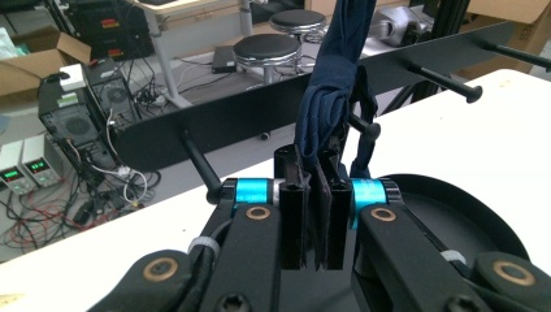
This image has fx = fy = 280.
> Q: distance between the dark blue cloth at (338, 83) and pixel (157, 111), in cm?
~176.9 cm
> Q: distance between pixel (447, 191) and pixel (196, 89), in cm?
~187.6 cm
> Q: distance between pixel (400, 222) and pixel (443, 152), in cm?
~36.4 cm
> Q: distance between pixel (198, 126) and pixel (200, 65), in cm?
~230.6 cm
